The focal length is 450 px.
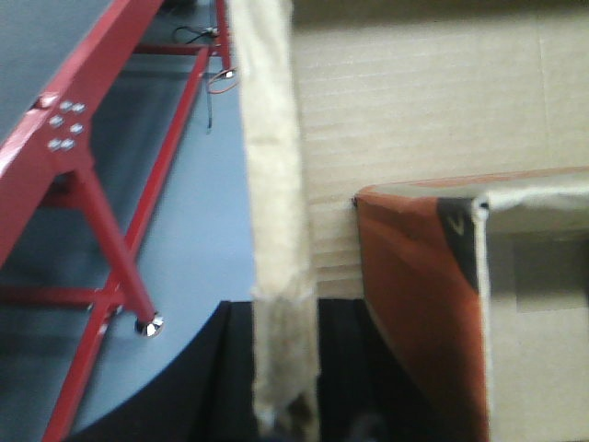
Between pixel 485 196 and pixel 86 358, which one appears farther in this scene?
pixel 86 358

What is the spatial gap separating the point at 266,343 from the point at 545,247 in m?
0.22

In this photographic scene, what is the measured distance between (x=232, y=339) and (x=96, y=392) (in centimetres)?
107.0

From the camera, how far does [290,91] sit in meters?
0.08

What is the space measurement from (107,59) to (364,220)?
828 mm

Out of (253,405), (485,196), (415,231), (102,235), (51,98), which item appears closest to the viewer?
(253,405)

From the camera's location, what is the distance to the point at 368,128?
248 mm

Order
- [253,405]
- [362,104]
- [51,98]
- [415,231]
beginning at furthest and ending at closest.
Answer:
[51,98]
[362,104]
[415,231]
[253,405]

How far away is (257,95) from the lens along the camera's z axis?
8.3 cm

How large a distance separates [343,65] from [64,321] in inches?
39.87

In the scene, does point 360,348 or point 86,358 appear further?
point 86,358

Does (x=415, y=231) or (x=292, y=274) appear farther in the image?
(x=415, y=231)

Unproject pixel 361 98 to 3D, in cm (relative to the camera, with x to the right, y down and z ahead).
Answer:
(4.2, -5.6, 24.8)

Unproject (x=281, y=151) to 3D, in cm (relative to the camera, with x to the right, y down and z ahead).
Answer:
(-0.1, -0.9, 8.4)

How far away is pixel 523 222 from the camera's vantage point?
17.2 centimetres

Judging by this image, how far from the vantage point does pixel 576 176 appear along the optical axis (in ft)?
0.38

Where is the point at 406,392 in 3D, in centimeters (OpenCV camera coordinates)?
(2.0, 3.1, 7.4)

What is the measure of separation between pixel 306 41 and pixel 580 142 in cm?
16.1

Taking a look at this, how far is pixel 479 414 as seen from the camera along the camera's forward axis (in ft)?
0.38

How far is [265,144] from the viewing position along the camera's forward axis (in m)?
0.09

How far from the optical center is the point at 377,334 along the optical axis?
89 millimetres

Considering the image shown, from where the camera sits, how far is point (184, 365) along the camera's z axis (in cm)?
8.1

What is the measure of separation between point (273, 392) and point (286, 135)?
4.4 cm
